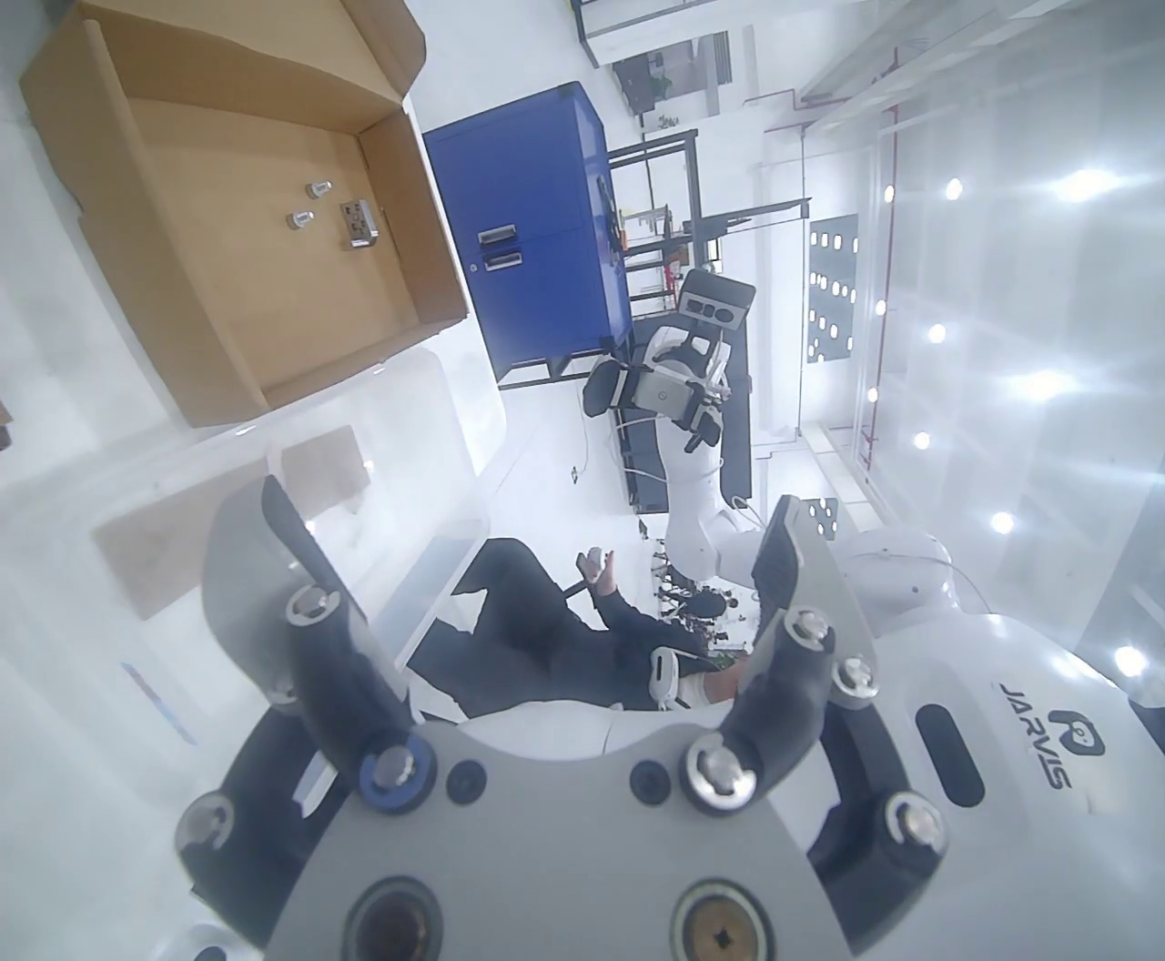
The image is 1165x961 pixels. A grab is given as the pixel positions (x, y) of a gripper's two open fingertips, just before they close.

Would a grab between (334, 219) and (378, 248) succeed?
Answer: Yes

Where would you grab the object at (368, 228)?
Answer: [[348, 183], [360, 273]]

